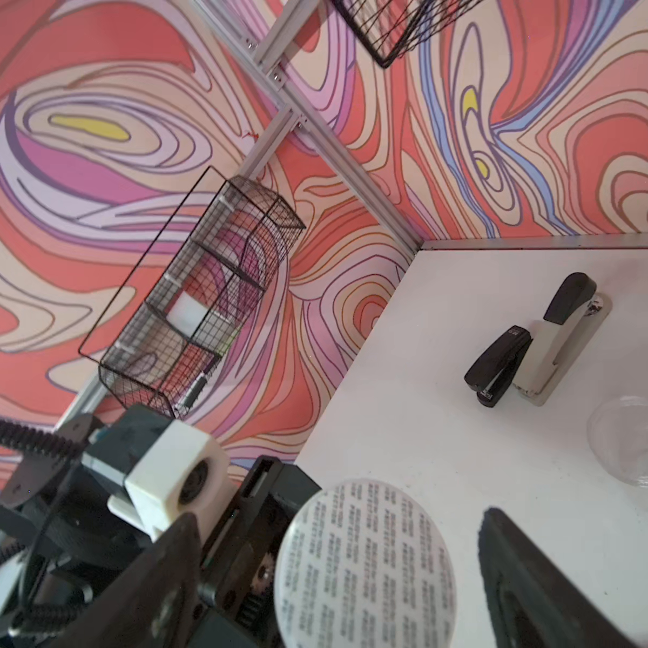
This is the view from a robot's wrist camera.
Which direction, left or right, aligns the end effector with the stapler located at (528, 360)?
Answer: Right.
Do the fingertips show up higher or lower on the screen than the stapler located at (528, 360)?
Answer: Lower.
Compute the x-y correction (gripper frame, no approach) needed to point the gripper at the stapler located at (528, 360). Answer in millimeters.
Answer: 222 millimeters right, 148 millimeters down.
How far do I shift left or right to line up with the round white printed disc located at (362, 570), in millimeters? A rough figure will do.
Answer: 5 millimeters right.
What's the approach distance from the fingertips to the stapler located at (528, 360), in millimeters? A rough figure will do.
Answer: 316 millimeters.
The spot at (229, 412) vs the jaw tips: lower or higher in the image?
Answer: Higher.
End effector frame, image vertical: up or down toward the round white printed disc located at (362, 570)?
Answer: Down.
